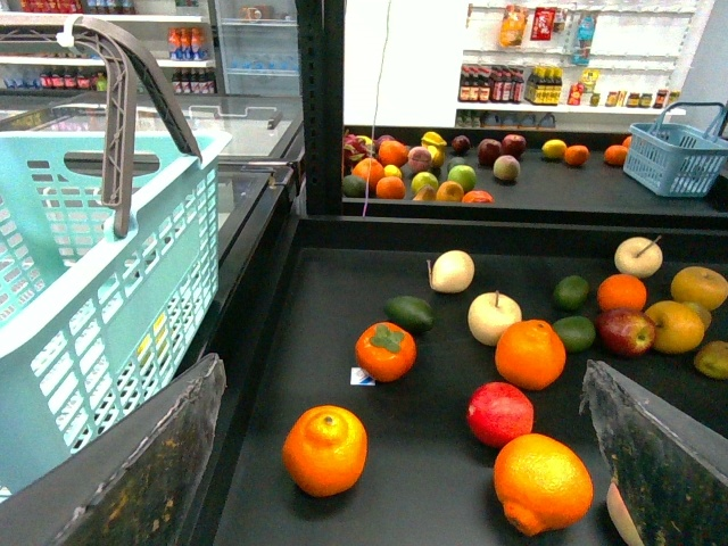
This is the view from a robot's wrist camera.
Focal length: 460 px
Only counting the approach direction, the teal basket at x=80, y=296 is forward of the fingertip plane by twelve centimetres.
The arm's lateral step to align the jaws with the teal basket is sixteen centimetres to the left.
